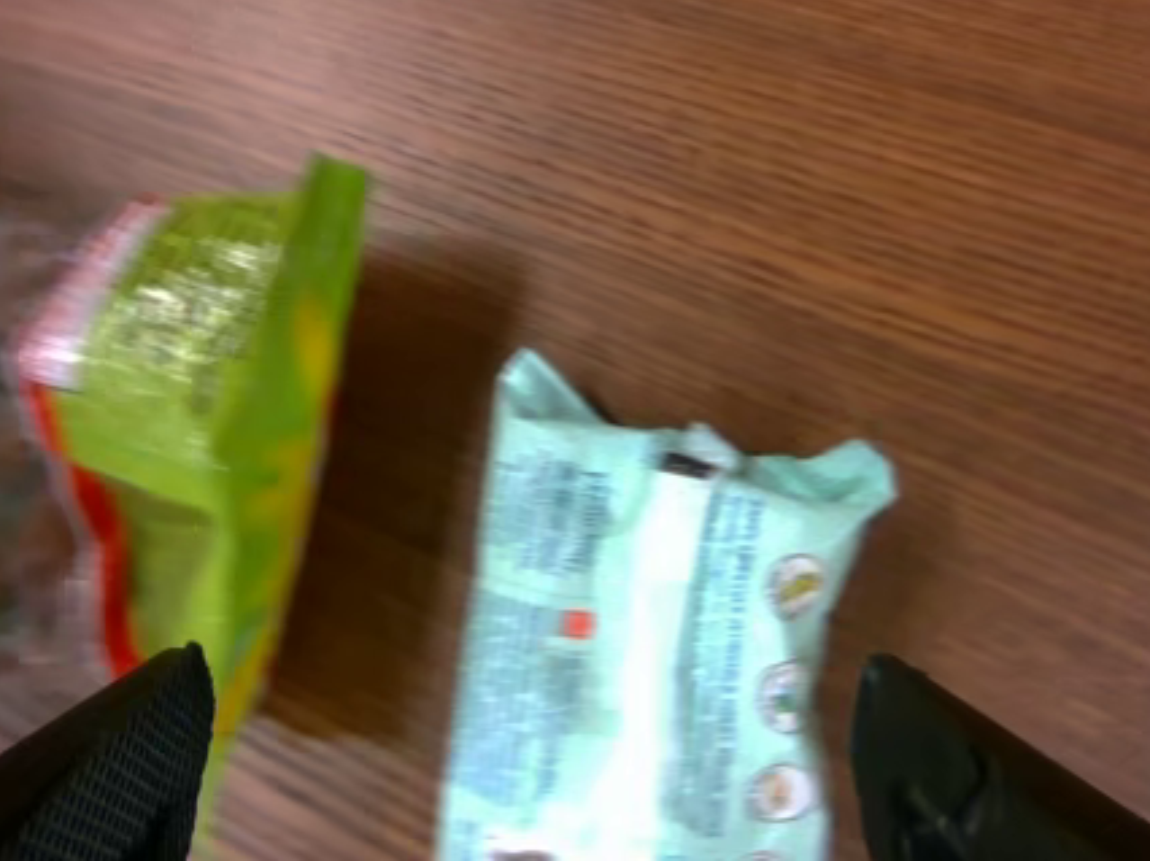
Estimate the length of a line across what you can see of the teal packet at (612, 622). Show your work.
Physical span ≈ 6.6 cm
Opposite edges: (472, 604), (825, 650)
Apparent span = √((825 − 472)² + (650 − 604)²) = 356 px
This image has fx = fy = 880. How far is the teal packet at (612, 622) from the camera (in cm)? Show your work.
Distance = focal length × physical span ÷ apparent span = 880 × 6.6 ÷ 356 = 16.3 cm
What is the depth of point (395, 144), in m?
0.21
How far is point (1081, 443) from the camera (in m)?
0.17
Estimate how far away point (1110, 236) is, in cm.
17.2
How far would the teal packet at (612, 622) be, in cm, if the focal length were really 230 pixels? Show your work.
Distance = focal length × physical span ÷ apparent span = 230 × 6.6 ÷ 356 = 4.3 cm
